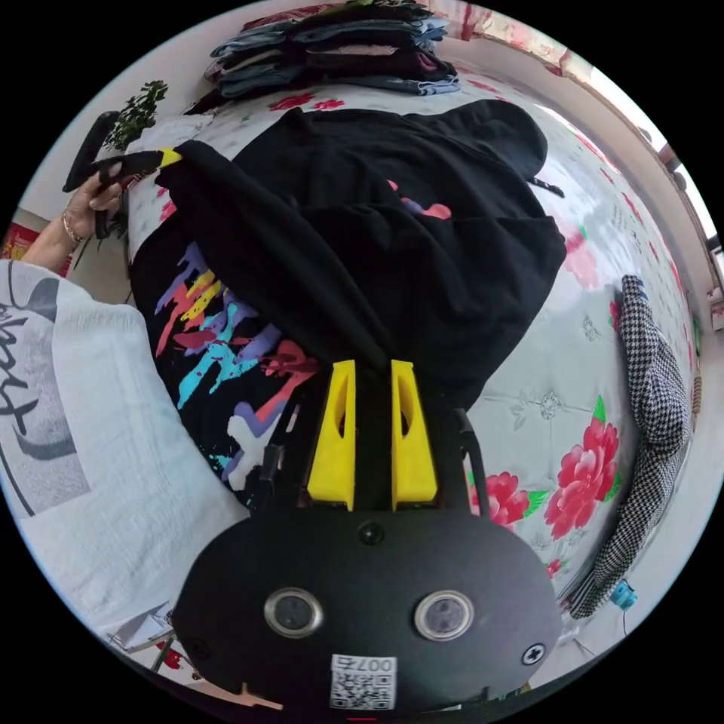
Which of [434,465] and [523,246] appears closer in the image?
[434,465]

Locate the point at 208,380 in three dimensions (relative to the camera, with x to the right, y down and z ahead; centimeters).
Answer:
(-16.1, 1.3, 18.6)

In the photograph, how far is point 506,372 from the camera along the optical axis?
0.591 feet

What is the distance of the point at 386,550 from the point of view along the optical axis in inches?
1.56

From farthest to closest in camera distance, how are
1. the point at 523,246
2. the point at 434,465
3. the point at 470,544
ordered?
the point at 523,246 > the point at 434,465 > the point at 470,544

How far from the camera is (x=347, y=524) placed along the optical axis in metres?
0.04

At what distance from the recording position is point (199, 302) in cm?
18.8

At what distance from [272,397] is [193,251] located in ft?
0.72

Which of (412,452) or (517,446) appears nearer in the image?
(412,452)

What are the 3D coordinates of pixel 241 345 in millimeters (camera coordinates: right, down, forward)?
(-118, -22, 184)

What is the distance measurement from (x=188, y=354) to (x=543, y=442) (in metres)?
0.40

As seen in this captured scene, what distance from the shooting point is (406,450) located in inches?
2.75

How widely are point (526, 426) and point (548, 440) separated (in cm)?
4.2

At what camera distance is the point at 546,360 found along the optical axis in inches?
7.01

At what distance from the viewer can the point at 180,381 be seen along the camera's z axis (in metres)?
0.18

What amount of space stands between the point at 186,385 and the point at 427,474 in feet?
0.82

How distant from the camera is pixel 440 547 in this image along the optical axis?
39 mm

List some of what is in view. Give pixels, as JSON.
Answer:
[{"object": "black sleeve band", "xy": [256, 250]}]
